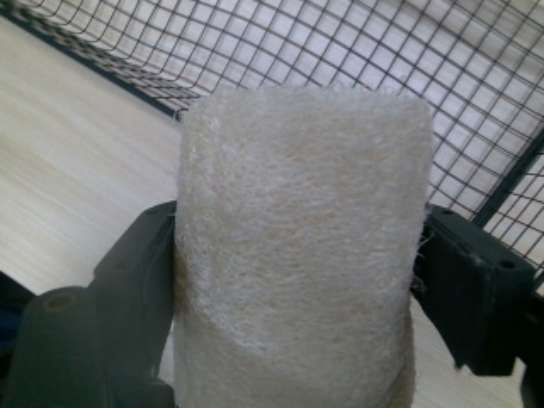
Input: The basket @ column 446, row 94 is how far from the camera?
Output: 22.2cm
Input: Give the pixel coordinates of the table.
Output: column 28, row 170
Input: Next: point column 232, row 213 or point column 430, row 79, which is closer to the camera?
Output: Point column 232, row 213
Input: distance from camera to point column 29, row 62?
Output: 26.7cm
Input: Of point column 45, row 58 and the loofah block @ column 296, row 255, which one is farther from the camera?
Output: Point column 45, row 58
